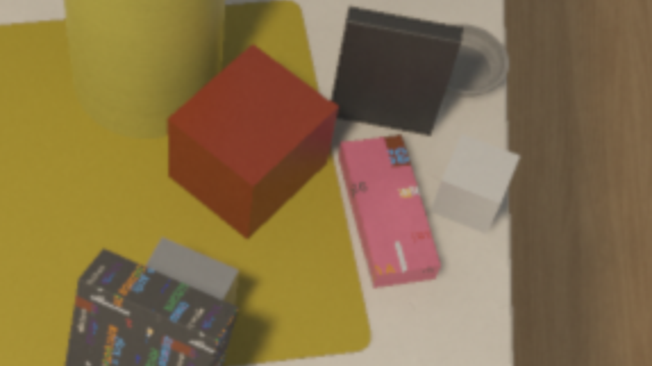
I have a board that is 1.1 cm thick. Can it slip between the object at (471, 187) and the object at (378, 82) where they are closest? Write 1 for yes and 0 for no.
1
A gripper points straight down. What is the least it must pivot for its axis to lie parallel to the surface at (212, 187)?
0°
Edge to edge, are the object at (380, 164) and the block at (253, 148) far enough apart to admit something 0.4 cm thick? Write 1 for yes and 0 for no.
1
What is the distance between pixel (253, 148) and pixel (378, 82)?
9.9 cm
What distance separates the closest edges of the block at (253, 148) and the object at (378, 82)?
2.8 cm
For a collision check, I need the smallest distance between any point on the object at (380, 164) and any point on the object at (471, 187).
0.9 cm
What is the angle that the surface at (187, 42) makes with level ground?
90°
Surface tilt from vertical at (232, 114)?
90°
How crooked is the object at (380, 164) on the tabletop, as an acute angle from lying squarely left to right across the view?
77°
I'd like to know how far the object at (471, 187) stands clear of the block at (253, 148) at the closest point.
7.0 cm
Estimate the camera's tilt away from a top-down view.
32°
